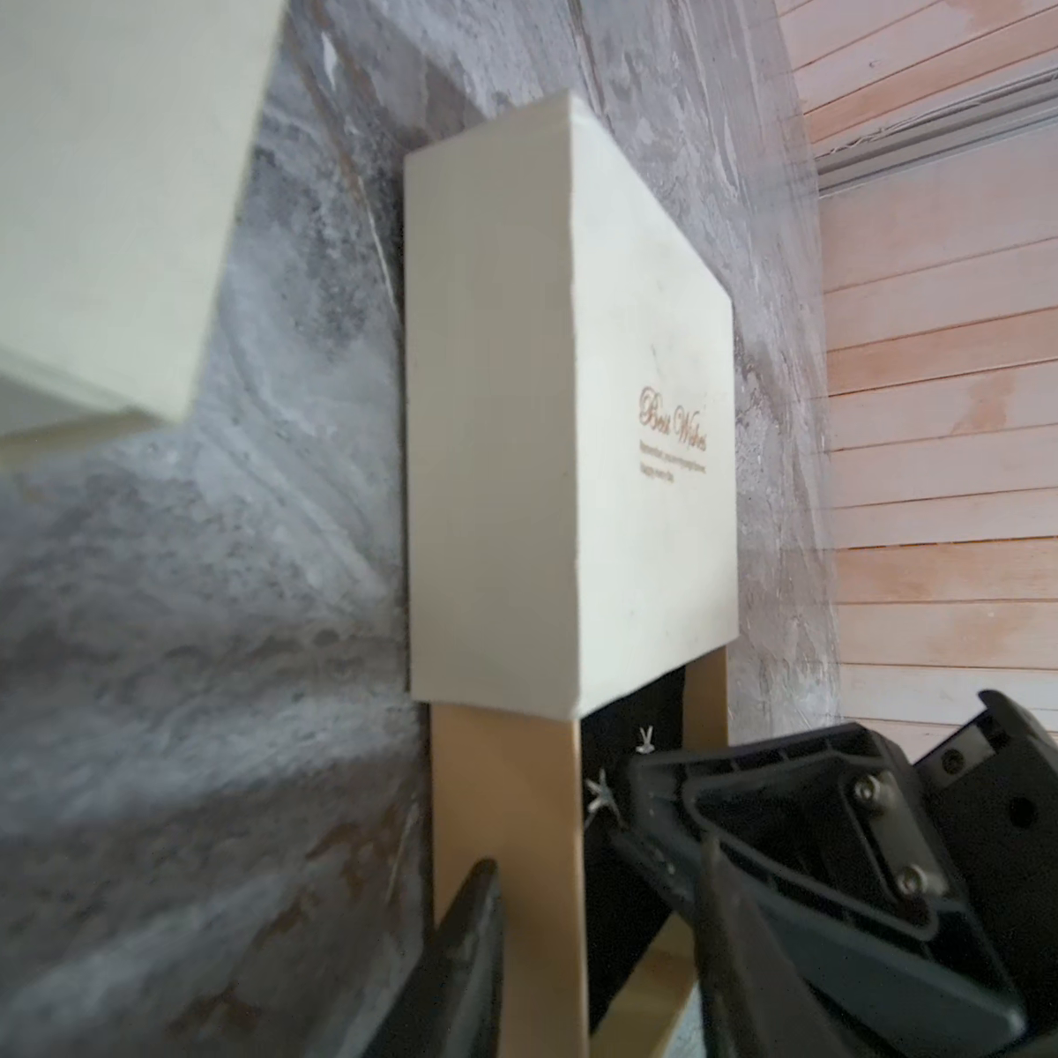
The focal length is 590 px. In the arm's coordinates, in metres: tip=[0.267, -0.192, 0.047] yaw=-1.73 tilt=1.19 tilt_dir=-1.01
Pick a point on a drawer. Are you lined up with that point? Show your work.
Drawer: at (506, 825)
Spot straight below the gripper: (451, 849)
Gap right in the picture ~ -0.007 m, after correcting for the viewing angle (in raw pixels, the point is right of the landing spot)
Gap up in the picture ~ 0.007 m
Picture right, in the arm's axes = (cos(yaw), sin(yaw)) = (cos(-1.73), sin(-1.73)) = (-0.159, -0.987)
Picture up, in the arm's axes = (-sin(yaw), cos(yaw)) = (0.987, -0.159)
Move = gap right * picture right + gap up * picture up = -0.007 * (-0.159, -0.987) + 0.007 * (0.987, -0.159) = (0.008, 0.006) m
Goal = tip + move = (0.267, -0.192) + (0.008, 0.006) = (0.275, -0.186) m
Length of the move = sqrt(0.008**2 + 0.006**2) = 0.010 m
Lined up (within 0.02 m)? 0.010 < 0.02, so yes
